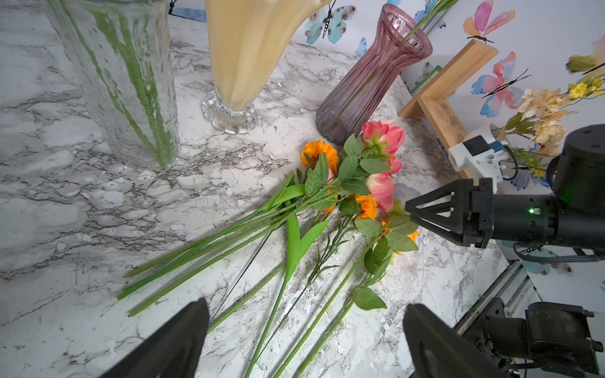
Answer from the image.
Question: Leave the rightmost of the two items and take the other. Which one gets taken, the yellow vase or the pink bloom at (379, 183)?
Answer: the yellow vase

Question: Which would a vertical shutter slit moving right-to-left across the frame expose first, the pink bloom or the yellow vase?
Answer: the pink bloom

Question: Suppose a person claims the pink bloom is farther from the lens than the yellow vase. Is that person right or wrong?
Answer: right

